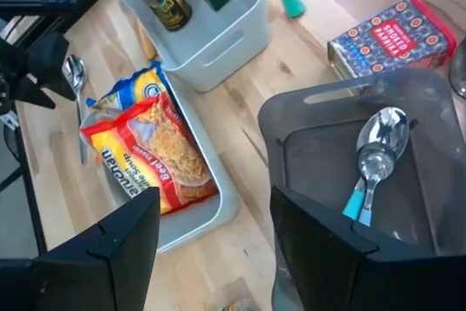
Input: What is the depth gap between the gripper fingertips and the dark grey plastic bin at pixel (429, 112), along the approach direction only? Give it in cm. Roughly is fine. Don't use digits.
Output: seventeen centimetres
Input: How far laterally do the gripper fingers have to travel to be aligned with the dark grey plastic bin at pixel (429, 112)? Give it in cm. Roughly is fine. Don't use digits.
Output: twenty-one centimetres right
